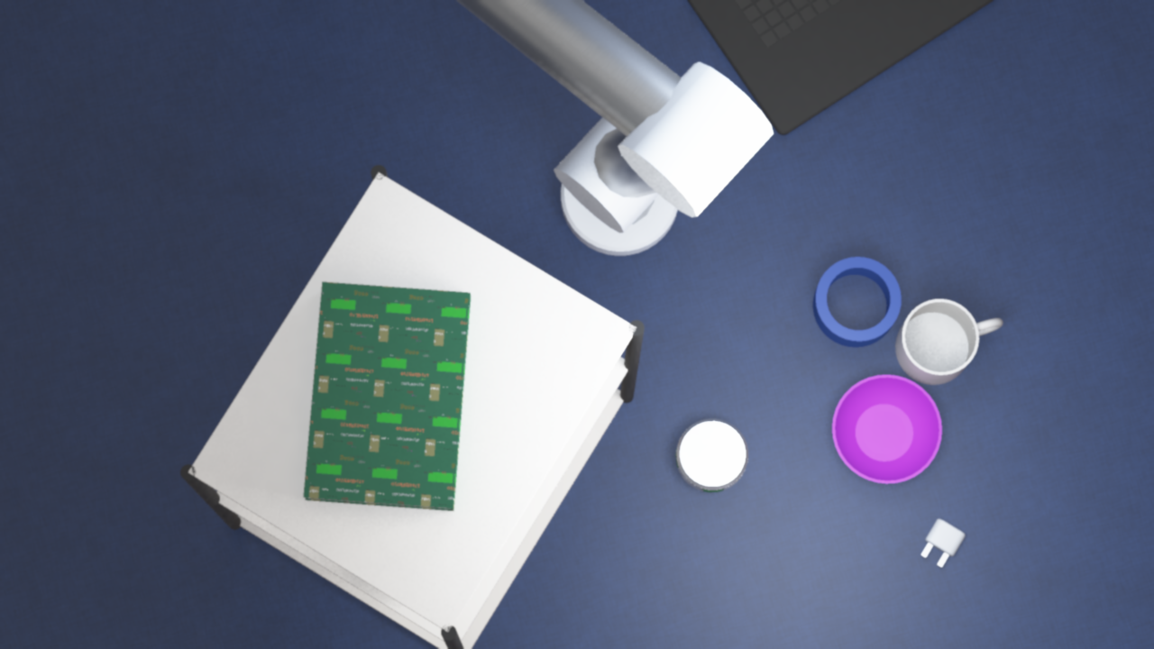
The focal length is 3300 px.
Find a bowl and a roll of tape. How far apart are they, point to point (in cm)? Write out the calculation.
Bowl: pixel (886, 429), depth ≈ 393.6 cm
Roll of tape: pixel (870, 272), depth ≈ 393.7 cm
Offset in the image plane ≈ 18.8 cm
Depth offset = 393.7 − 393.6 = 0.1 cm
Straight-line distance = √(offset in the image plane² + depth offset²) = √(18.8² + 0.1²) = 18.8 cm
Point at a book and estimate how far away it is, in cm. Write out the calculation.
Location: (387, 396)
Edge pixels: (378, 505), (396, 286)
Size in the image = √((396 − 378)² + (505 − 286)²) = 220 px
True size ≈ 22.8 cm
Depth = focal length × true size ÷ size in the image = 3300 × 22.8 ÷ 220 = 342.0 cm
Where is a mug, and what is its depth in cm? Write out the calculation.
Location: (939, 341)
Edge pixels: (908, 374), (965, 308)
Size in the image = √((965 − 908)² + (374 − 308)²) = 87 px
True size ≈ 10.4 cm
Depth = focal length × true size ÷ size in the image = 3300 × 10.4 ÷ 87 = 394.5 cm
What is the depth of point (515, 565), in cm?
389.8
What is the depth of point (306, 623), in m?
3.898
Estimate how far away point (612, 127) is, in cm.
375.4
